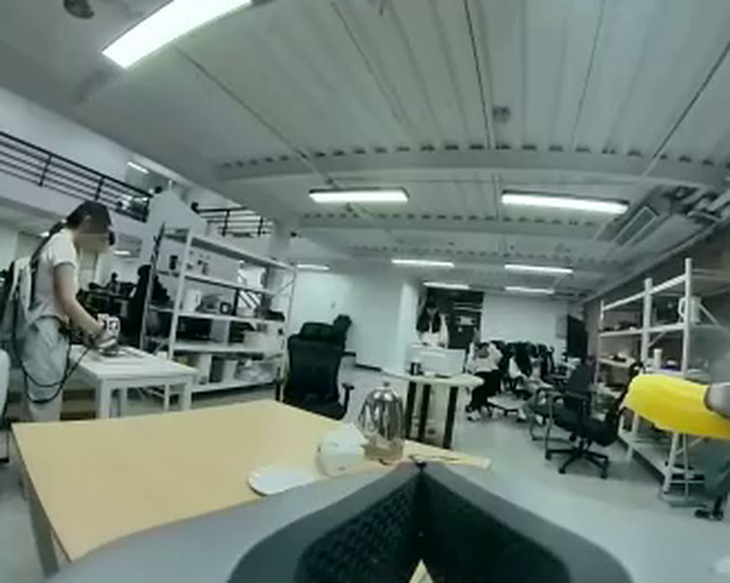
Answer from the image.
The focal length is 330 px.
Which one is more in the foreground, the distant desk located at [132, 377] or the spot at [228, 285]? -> the distant desk located at [132, 377]
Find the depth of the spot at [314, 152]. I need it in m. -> 3.41 m
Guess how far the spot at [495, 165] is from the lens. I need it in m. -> 2.71 m
